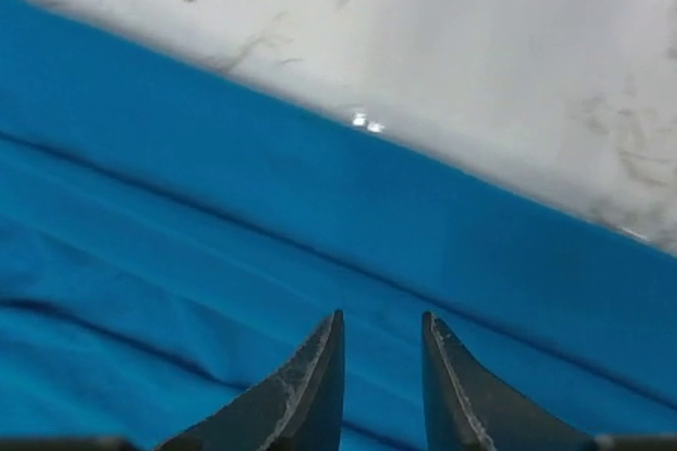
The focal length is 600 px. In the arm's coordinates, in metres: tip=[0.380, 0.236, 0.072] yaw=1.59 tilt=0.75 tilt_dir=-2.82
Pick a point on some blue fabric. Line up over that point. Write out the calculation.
Blue fabric: pixel (134, 225)
Spot straight below the gripper: (426, 284)
Error right in the picture ≈ -0.113 m
Error up in the picture ≈ 0.018 m
Picture right, in the arm's axes = (cos(yaw), sin(yaw)) = (cos(1.59), sin(1.59)) = (-0.019, 1.000)
Picture up, in the arm's axes = (-sin(yaw), cos(yaw)) = (-1.000, -0.019)
Move = error right × picture right + error up × picture up = -0.113 × (-0.019, 1.000) + 0.018 × (-1.000, -0.019) = (-0.016, -0.113) m
Target = tip + move = (0.380, 0.236) + (-0.016, -0.113) = (0.364, 0.123) m
Length of the move = √((-0.016)² + (-0.113)²) = 0.114 m
Lined up already (within 0.02 m)? 0.114 ≥ 0.02, so no
